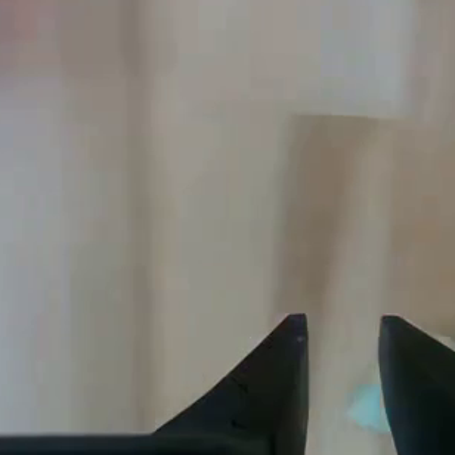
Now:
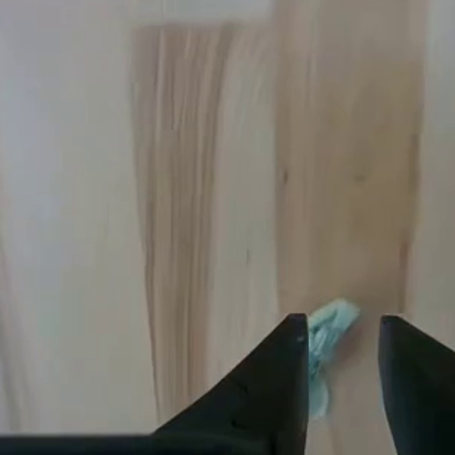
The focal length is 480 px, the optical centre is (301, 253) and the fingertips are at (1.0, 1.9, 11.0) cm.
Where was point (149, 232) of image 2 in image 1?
[284, 273]
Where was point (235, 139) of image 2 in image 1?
[362, 208]
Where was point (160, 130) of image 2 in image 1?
[302, 198]
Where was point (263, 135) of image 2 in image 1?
[384, 206]
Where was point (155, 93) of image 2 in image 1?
[303, 167]
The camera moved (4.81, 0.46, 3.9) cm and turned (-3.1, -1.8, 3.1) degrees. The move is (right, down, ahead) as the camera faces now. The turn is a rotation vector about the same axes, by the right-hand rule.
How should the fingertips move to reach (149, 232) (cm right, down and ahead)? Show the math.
Match in image 1: (284, 273)
Lens distortion: small
Corrected for the turn = (284, 273) rotated by (3.1, 1.8, -3.1) degrees = (299, 248)
Parallax in x = 299 - 149 = 150 px
Pixels from centre = 299 - 301 = -2 px
Depth = (focal length · move right - pixels from centre · move ahead) / parallax = (480 · 4.81 - (-2) · 3.9) / 150 = (2308.8 - (-7.8)) / 150 = 2316.6 / 150 = 15.4 cm
Right of the camera = (x - centre x) · depth / focal length = (149 - 301) · 15.4 / 480 = -4.9 cm
Down from the camera = (y - centre y) · depth / focal length = (232 - 253) · 15.4 / 480 = -0.7 cm
Offset = (right, down, depth) - fingertips = (-4.9, -0.7, 15.4) - (1.0, 1.9, 11.0) = (-5.9, -2.6, 4.4) cm
Would closing now pinch that exact spot? no
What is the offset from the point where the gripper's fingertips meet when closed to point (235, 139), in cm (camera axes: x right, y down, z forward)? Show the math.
Match in image 1: (362, 208)
Lens distortion: small
Corrected for the turn = (362, 208) rotated by (3.1, 1.8, -3.1) degrees = (375, 178)
Parallax in x = 375 - 235 = 140 px
Pixels from centre = 375 - 301 = 74 px
Depth = (focal length · move right - pixels from centre · move ahead) / parallax = (480 · 4.81 - 74 · 3.9) / 140 = (2308.8 - 288.6) / 140 = 2020.2 / 140 = 14.4 cm
Right of the camera = (x - centre x) · depth / focal length = (235 - 301) · 14.4 / 480 = -2.0 cm
Down from the camera = (y - centre y) · depth / focal length = (139 - 253) · 14.4 / 480 = -3.4 cm
Offset = (right, down, depth) - fingertips = (-2.0, -3.4, 14.4) - (1.0, 1.9, 11.0) = (-3.0, -5.3, 3.4) cm
Would closing now pinch that exact spot? no
